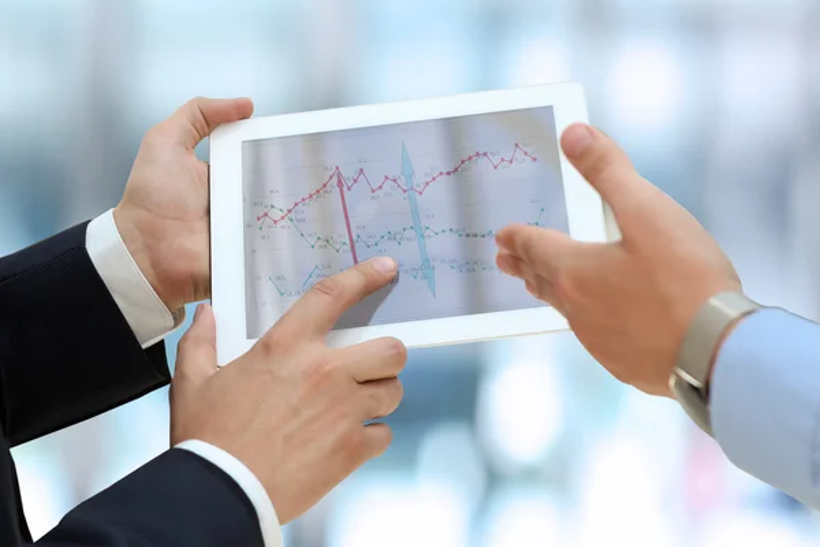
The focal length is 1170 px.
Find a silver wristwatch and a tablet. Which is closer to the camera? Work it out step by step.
Silver wristwatch: at (704, 353), depth ≈ 52.6 cm
Tablet: at (394, 212), depth ≈ 67.0 cm
Comparison: 52.6 < 67.0
Closer to the camera: silver wristwatch
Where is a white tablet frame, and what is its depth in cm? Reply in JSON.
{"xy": [371, 116], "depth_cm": 68.1}
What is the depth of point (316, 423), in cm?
59.2
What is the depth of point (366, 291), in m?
0.636
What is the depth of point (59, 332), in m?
0.670
